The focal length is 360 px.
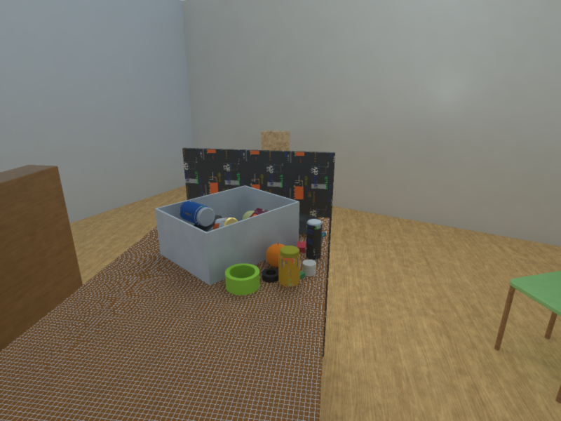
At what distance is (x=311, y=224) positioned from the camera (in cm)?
118.0

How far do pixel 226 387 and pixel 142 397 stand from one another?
161 mm

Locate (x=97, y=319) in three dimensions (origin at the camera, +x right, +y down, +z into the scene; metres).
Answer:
(-0.470, 0.280, 0.916)

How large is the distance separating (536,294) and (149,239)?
190.3 centimetres

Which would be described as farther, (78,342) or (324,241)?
(324,241)

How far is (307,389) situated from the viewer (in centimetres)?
70.9

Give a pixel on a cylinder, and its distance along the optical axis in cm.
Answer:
(309, 267), 111.3 cm

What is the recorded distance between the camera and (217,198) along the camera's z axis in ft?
4.535

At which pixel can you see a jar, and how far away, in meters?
[197,213], 1.175 meters

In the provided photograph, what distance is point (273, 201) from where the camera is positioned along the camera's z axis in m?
1.372

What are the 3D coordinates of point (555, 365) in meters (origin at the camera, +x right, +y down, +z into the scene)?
(1.529, 0.865, 1.990)

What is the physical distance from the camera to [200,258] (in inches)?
42.09

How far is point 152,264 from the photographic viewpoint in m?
1.194

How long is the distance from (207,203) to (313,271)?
0.497 metres

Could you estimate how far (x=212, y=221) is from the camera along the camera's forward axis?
1.208 metres

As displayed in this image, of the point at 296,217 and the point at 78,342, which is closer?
the point at 78,342

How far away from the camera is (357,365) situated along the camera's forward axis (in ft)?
6.531

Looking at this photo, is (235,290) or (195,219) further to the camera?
(195,219)

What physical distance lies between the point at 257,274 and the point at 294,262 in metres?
0.115
